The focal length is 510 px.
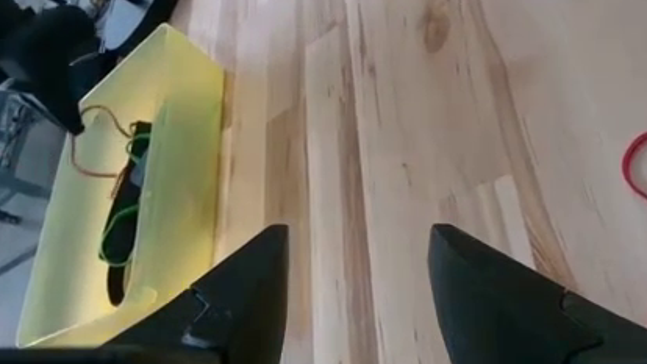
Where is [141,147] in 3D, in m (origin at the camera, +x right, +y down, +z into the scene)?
(-0.170, -0.032, 0.469)

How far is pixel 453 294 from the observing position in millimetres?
91

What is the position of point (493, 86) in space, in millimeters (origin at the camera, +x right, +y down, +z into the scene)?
(89, -50, 265)

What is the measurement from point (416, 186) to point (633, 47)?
121mm

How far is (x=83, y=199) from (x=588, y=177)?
1.532 feet

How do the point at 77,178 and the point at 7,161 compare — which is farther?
the point at 7,161

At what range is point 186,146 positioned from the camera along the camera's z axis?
40.5 centimetres

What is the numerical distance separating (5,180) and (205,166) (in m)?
3.381

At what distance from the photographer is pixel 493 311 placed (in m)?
0.077

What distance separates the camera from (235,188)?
1.309 ft

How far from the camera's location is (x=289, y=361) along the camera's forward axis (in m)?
0.301

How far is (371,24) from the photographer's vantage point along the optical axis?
350 millimetres

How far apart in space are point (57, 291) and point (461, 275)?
47.0 centimetres

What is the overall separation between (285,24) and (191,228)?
0.618 ft

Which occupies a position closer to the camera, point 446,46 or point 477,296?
point 477,296

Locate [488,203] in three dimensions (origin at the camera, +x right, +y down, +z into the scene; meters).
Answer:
(0.079, 0.010, 0.245)

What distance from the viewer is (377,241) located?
0.285 metres

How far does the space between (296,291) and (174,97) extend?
0.642 feet

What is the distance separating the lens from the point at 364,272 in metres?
0.283

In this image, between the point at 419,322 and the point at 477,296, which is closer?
the point at 477,296

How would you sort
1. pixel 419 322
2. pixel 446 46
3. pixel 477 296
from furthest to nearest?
pixel 446 46 > pixel 419 322 > pixel 477 296

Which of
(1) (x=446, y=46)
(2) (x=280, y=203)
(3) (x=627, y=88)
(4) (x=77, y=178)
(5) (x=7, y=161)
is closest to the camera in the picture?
(3) (x=627, y=88)

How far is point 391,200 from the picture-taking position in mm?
287
